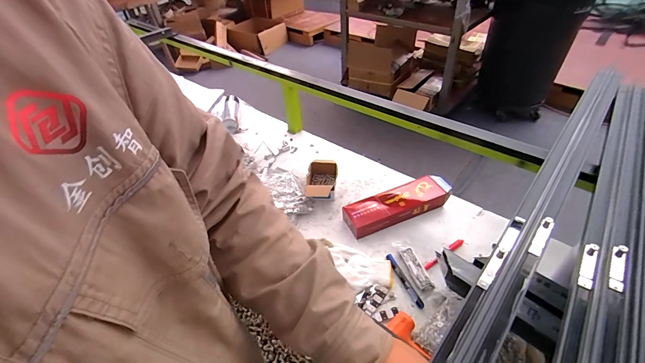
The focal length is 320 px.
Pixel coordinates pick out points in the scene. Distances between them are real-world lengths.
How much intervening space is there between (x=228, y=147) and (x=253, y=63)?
100.3 cm

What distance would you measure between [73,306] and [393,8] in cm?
236.9

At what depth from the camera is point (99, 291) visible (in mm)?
177

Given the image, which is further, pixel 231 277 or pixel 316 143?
pixel 316 143

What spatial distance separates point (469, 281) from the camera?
0.611m

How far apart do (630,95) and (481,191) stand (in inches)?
43.20

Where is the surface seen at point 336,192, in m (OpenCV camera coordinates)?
(0.044, 0.033, 1.016)

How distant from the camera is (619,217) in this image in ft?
1.737

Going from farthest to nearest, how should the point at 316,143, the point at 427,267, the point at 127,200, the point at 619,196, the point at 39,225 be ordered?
1. the point at 316,143
2. the point at 427,267
3. the point at 619,196
4. the point at 127,200
5. the point at 39,225

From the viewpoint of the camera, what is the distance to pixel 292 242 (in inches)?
13.57

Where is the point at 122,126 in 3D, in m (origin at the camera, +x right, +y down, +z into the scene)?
(-0.118, -0.032, 0.191)

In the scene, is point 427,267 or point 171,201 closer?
point 171,201

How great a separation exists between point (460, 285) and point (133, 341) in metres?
0.599

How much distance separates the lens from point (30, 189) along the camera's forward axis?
156 mm

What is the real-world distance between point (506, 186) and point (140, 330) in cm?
188.7

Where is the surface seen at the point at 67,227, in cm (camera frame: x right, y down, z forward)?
(-13.3, 2.4, 16.9)

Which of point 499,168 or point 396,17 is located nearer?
point 499,168

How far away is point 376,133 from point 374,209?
4.730ft

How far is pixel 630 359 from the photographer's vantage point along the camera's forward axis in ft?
1.183

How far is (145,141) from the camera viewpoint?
20.5 centimetres

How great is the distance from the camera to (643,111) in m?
0.703

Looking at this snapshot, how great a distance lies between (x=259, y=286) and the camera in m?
0.328

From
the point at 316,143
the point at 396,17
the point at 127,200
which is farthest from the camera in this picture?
the point at 396,17
